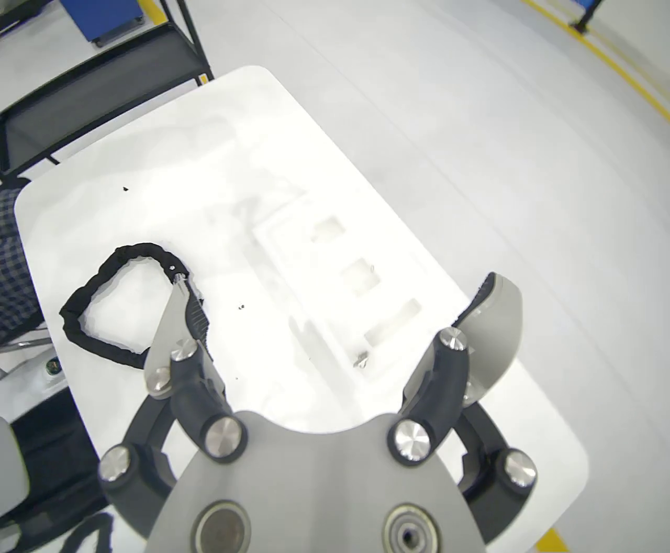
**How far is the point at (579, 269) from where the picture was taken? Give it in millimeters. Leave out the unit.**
1051

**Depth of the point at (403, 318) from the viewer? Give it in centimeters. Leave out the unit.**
36.9

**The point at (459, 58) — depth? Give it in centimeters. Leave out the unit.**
142.6

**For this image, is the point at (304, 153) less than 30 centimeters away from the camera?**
No.

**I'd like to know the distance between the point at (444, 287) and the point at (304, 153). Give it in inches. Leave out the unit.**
13.8

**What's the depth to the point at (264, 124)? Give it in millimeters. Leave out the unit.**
496

